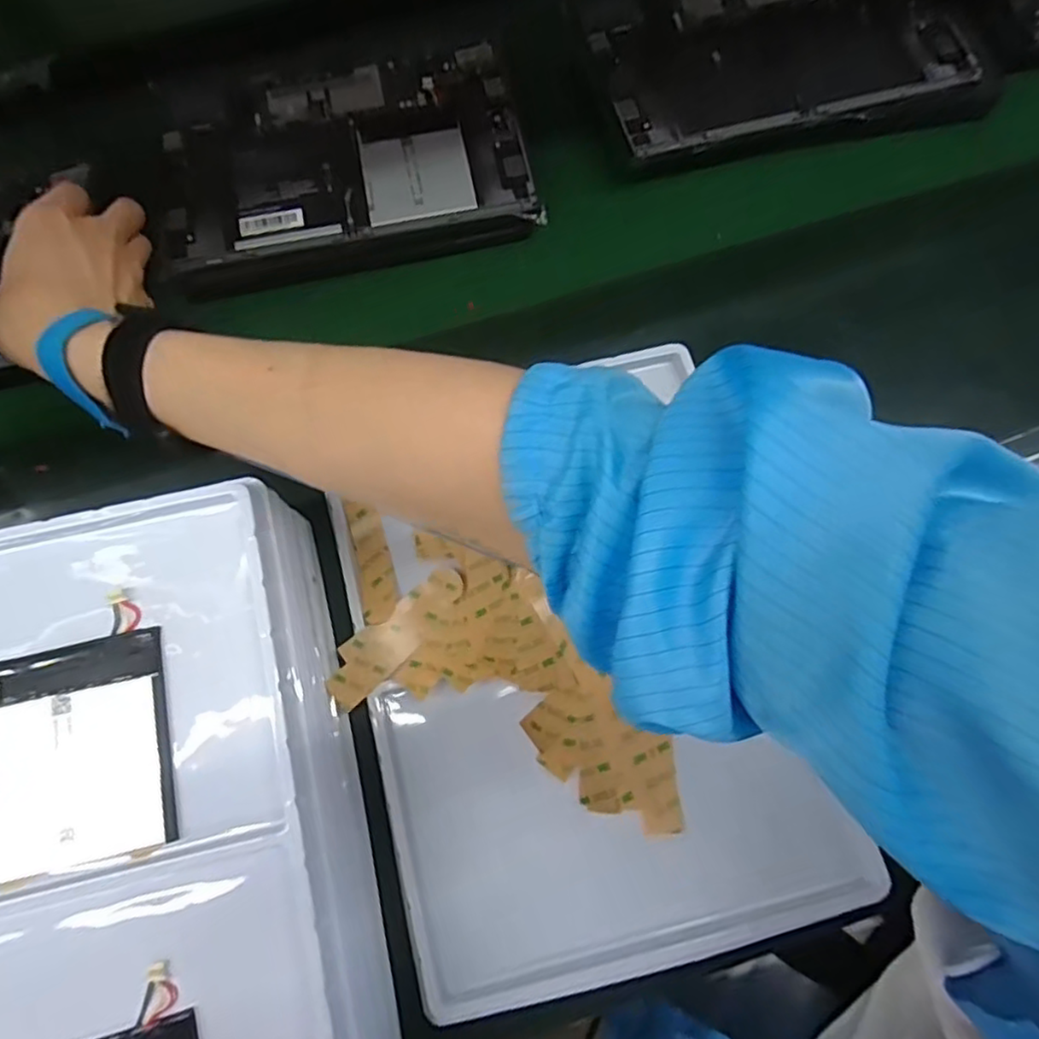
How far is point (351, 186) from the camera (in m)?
0.466
